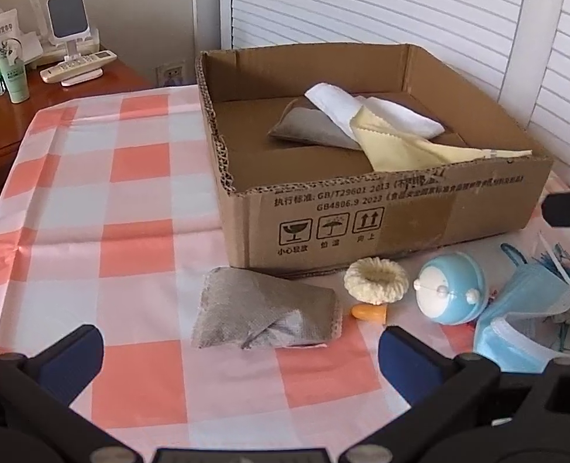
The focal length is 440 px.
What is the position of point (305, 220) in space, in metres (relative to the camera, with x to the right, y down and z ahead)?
(0.012, -0.006, 0.256)

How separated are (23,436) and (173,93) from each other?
47.0cm

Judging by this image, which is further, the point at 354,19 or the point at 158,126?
the point at 354,19

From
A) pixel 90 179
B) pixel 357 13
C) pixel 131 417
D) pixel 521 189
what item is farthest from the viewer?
pixel 357 13

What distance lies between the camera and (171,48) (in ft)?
3.259

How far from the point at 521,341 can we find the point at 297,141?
250 millimetres

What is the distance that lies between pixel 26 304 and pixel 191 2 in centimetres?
92.1

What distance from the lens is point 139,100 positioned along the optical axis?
0.463 m

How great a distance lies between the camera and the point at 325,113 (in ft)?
1.301

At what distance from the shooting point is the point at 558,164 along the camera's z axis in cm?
46.5

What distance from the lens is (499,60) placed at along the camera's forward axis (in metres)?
0.507

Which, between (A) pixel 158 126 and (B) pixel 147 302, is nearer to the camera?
(B) pixel 147 302

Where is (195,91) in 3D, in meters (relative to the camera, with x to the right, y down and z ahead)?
(-0.103, -0.164, 0.483)

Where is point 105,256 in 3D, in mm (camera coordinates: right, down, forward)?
(-128, 18, 293)

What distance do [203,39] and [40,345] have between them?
0.958 meters

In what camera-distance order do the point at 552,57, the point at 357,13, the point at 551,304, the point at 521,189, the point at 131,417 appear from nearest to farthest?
the point at 131,417
the point at 551,304
the point at 521,189
the point at 552,57
the point at 357,13

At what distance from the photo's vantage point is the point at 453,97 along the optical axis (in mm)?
404

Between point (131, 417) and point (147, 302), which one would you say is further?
point (147, 302)

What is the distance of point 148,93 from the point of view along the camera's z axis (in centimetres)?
48.0

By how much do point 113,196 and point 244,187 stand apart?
0.375ft

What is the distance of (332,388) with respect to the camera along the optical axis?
233mm

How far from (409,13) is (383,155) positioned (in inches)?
15.39

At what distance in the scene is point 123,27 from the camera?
881mm
